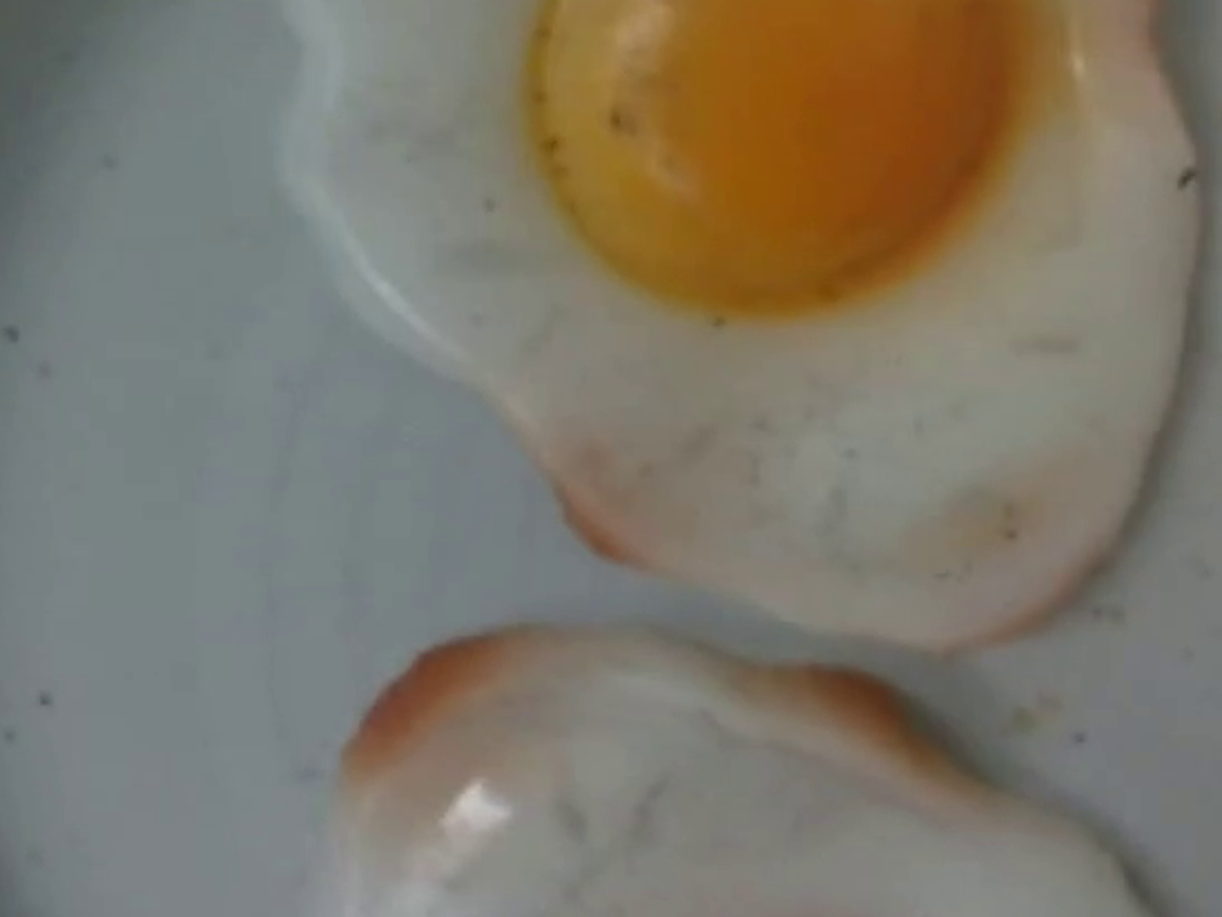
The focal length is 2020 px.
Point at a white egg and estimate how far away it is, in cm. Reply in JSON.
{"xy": [638, 804], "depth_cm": 17.3}
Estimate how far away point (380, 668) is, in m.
0.172
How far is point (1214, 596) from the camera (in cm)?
18.2
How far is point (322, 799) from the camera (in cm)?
17.4
